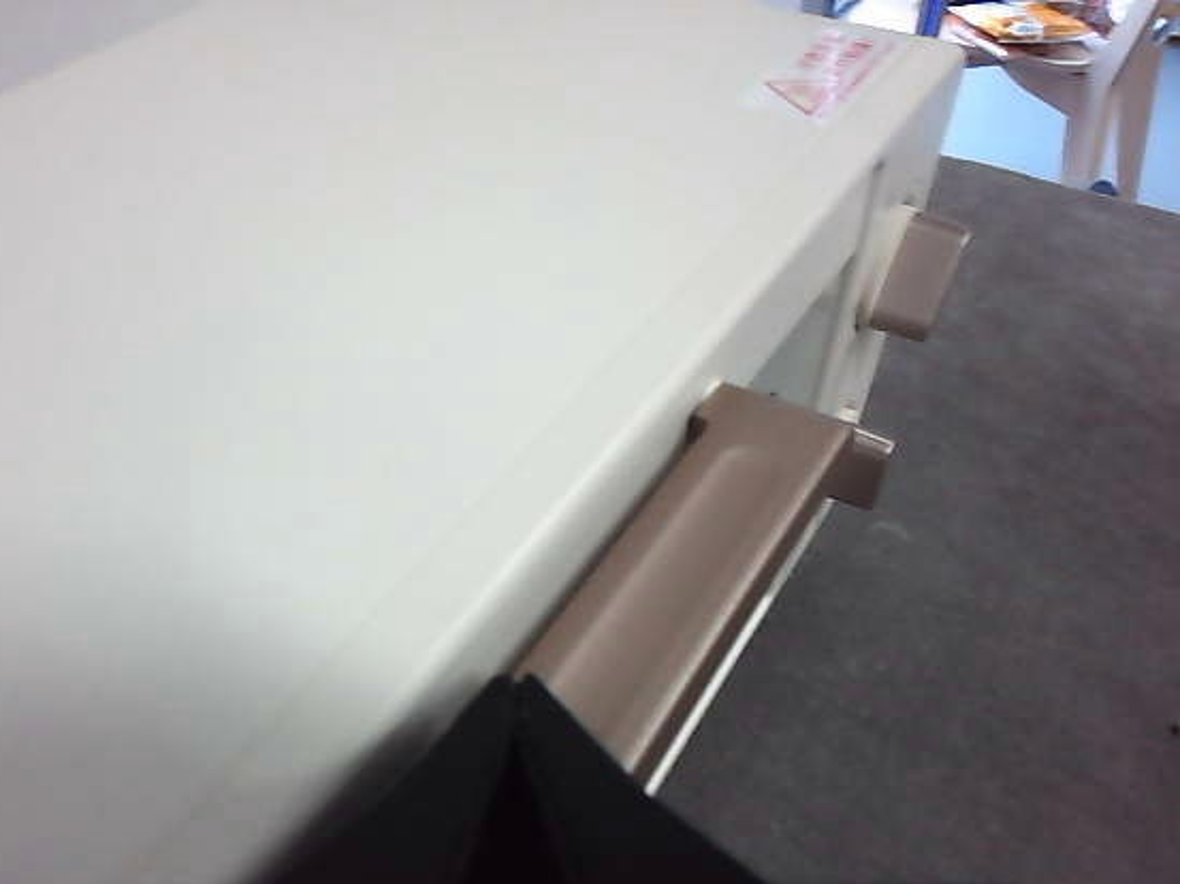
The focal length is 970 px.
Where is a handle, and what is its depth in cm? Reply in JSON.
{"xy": [700, 579], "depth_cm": 15.5}
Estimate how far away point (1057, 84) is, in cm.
149.9
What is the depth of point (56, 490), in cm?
15.4
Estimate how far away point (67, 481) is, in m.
0.15
